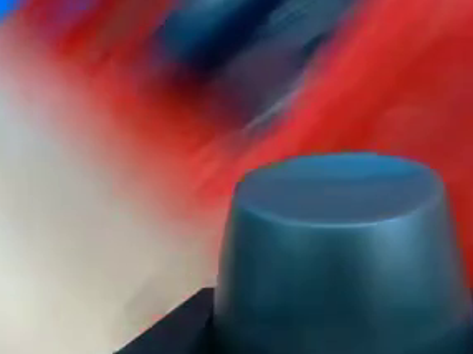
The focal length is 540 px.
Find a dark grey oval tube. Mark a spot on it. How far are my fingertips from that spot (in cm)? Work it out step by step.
Where the fingertips would meet: pixel (347, 319), depth: about 10.9 cm
Dark grey oval tube: pixel (343, 316), depth: about 7.2 cm
Forward = object depth - fingertip depth = 7.2 - 10.9 = -3.7 cm
Right of the fingertips: about -0.4 cm
Down from the fingertips: about -0.7 cm
Distance = sqrt(forward^2 + right^2 + down^2) = sqrt((-3.7)^2 + (-0.4)^2 + (-0.7)^2) = 3.8 cm
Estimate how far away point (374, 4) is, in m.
0.169
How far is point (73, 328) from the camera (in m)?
0.257
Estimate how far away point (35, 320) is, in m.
0.262
